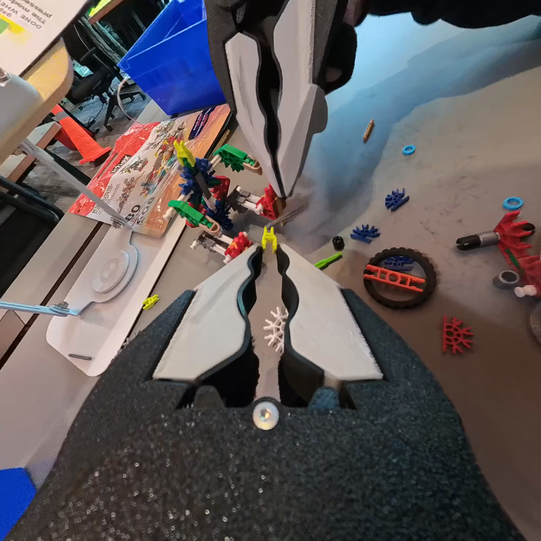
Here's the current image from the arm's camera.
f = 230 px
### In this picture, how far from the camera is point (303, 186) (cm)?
24.2

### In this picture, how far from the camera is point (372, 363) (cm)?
6.6

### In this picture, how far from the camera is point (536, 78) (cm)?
18.7

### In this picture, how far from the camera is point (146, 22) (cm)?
175.3

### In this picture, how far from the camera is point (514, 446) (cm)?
11.3

